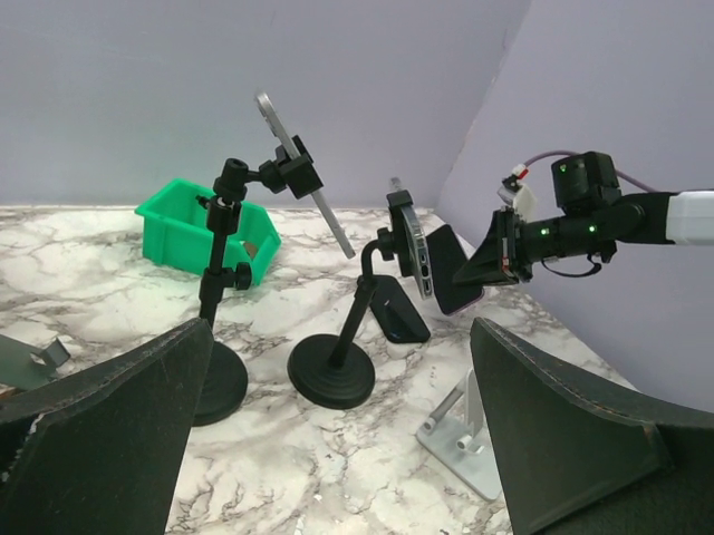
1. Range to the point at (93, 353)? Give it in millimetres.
465
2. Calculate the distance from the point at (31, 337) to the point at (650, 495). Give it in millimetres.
557
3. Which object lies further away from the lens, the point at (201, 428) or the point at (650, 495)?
point at (201, 428)
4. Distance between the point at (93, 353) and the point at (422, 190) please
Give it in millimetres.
807
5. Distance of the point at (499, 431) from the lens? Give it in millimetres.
121
